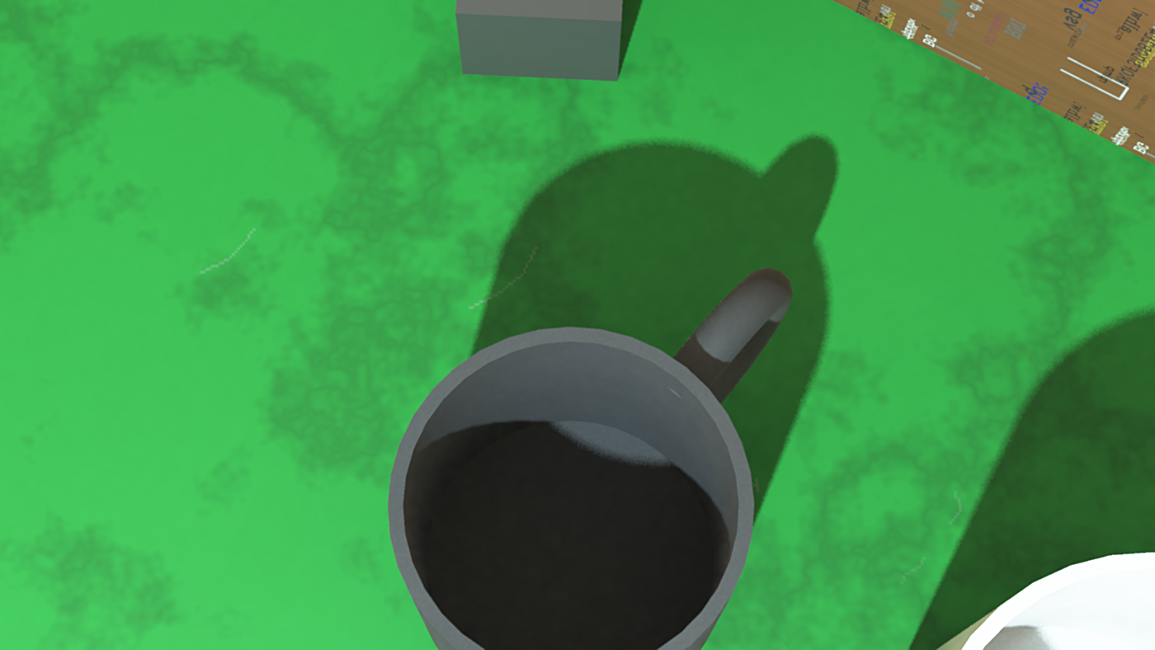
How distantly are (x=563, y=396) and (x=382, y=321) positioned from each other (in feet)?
0.191

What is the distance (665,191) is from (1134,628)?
14.9cm

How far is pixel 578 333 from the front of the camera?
0.441m

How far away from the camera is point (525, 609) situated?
0.502 meters

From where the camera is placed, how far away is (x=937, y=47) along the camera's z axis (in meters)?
0.537

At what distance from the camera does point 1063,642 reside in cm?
50.0

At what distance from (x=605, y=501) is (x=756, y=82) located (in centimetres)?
11.1

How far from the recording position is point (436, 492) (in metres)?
0.494

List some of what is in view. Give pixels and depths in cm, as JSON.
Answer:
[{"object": "mug", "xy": [583, 487], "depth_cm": 50.9}]

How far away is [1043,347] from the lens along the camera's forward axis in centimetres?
52.2

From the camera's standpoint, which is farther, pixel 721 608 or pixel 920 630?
pixel 920 630

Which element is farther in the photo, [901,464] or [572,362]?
[901,464]

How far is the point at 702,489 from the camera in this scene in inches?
19.45

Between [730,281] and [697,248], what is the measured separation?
0.011 meters

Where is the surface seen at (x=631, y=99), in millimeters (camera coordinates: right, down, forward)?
(13, -55, 538)

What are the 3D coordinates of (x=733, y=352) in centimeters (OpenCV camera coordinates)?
(3.2, 0.6, 45.2)

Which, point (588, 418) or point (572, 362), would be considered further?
point (588, 418)

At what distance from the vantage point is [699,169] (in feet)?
1.749
